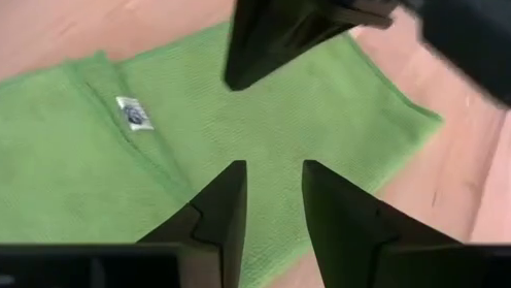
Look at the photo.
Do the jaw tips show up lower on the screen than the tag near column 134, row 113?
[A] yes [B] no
[A] yes
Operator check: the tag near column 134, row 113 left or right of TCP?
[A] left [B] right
[A] left
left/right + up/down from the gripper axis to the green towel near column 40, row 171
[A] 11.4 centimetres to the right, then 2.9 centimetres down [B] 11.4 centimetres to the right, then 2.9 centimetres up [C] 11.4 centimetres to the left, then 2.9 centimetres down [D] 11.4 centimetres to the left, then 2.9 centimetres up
[C] 11.4 centimetres to the left, then 2.9 centimetres down
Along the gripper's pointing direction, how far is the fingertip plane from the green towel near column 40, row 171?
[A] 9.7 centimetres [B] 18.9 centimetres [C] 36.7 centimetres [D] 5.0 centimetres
[D] 5.0 centimetres
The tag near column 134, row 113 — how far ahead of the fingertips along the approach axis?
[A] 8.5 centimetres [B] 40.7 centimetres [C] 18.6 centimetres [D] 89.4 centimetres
[A] 8.5 centimetres
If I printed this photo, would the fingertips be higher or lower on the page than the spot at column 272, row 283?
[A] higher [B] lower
[A] higher
